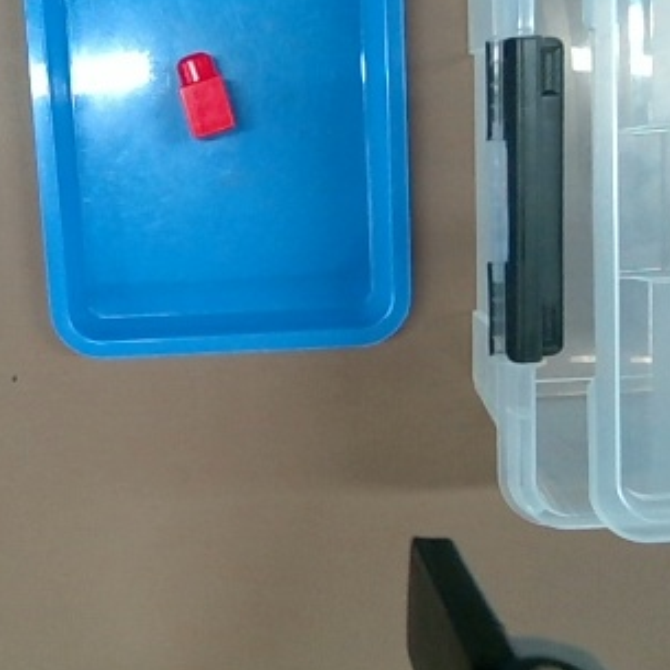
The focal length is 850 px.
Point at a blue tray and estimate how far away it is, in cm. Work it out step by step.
Location: (75, 304)
Edges: (35, 130), (409, 103)
Apparent span = √((409 - 35)² + (130 - 103)²) = 375 px
Real span ≈ 26.9 cm
Depth = focal length × real span / apparent span = 850 × 26.9 / 375 = 61.0 cm
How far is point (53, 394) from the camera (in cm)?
66.6
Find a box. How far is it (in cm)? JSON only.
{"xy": [537, 475], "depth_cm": 50.8}
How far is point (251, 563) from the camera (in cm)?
68.2
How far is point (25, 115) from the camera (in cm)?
63.4
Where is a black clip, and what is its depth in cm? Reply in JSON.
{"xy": [528, 196], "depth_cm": 46.4}
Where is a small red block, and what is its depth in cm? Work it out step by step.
Location: (205, 99)
Edges: (191, 56), (217, 135)
Apparent span = √((217 - 191)² + (135 - 56)²) = 83 px
Real span ≈ 5.9 cm
Depth = focal length × real span / apparent span = 850 × 5.9 / 83 = 60.4 cm
